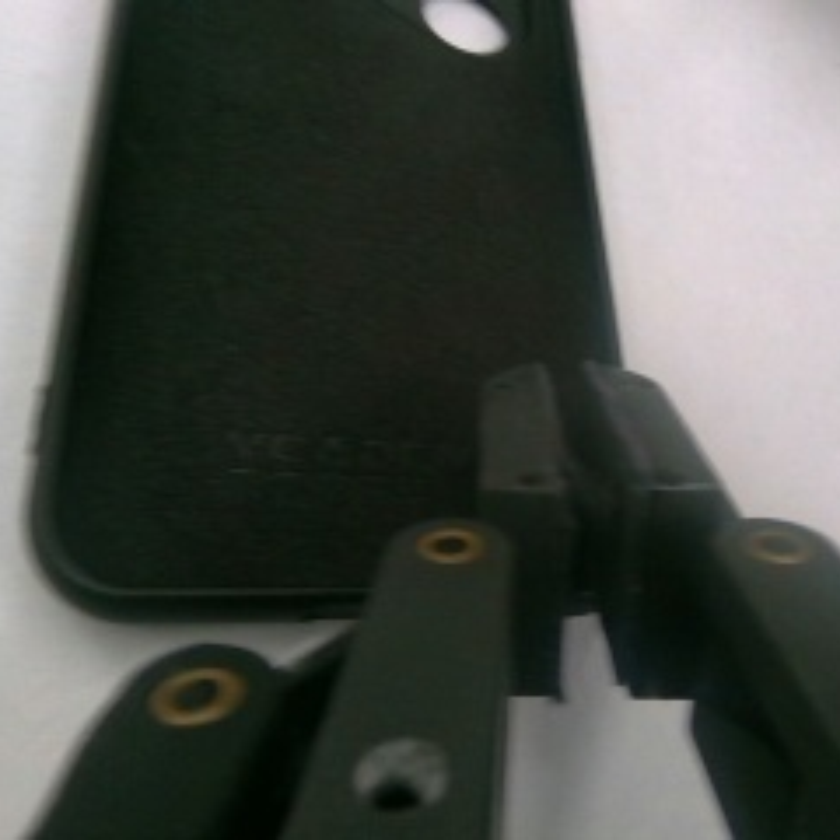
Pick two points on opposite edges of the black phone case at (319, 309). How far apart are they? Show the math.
True span ≈ 8.3 cm
Opposite edges: (68, 309), (610, 309)
Apparent span = 610 − 68 = 542 px
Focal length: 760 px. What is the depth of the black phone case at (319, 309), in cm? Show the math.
Distance = focal length × true span / apparent span = 760 × 8.3 / 542 = 11.6 cm
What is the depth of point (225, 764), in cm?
5.1
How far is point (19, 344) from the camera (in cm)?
9.9
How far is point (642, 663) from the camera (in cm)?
7.8
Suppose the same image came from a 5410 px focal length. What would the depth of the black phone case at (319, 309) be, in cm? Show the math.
Distance = focal length × true span / apparent span = 5410 × 8.3 / 542 = 82.8 cm
